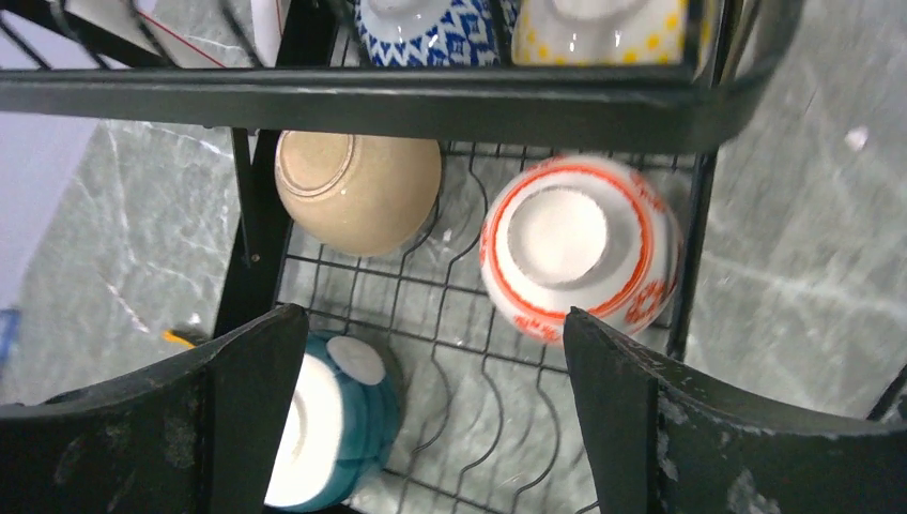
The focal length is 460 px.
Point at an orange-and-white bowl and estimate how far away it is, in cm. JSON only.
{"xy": [581, 241], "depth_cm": 21.5}
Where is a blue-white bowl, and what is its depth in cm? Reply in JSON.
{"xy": [417, 32], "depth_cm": 28.1}
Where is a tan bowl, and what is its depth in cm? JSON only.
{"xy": [357, 181], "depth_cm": 27.2}
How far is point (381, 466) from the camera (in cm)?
29.6
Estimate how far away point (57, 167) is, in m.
0.51
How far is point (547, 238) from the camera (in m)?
0.22
